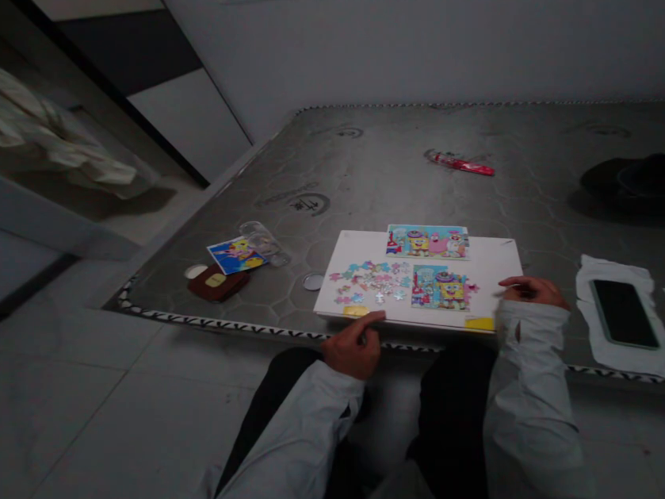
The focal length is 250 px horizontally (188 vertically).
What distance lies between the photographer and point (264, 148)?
1.102m

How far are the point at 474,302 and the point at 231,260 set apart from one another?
575 mm

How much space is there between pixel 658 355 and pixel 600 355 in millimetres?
100

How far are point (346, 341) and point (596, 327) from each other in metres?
0.484

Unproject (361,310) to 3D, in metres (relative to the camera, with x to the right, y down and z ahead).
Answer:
(0.050, 0.132, 0.408)

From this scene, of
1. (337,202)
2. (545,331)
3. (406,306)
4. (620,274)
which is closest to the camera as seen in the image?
(545,331)

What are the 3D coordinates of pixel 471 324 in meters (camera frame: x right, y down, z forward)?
(0.215, 0.154, 0.355)

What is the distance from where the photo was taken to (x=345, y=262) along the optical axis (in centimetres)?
46.8

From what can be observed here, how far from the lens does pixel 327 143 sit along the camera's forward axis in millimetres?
1026

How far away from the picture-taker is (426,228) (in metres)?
0.474

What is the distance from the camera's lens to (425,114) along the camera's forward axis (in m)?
1.076

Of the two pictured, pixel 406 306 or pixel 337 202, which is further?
pixel 337 202

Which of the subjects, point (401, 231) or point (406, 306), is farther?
point (401, 231)

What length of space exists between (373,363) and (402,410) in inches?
19.04

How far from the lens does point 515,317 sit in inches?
11.07

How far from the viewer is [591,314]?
414mm

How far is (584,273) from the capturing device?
0.458 meters

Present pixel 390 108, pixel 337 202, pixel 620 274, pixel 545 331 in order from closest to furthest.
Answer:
pixel 545 331
pixel 620 274
pixel 337 202
pixel 390 108

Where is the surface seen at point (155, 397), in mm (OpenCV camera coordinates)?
(-593, 667, 988)

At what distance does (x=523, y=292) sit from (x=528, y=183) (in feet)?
1.968

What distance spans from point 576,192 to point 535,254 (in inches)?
13.43

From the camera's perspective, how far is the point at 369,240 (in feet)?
1.590

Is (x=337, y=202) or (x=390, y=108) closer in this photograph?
(x=337, y=202)
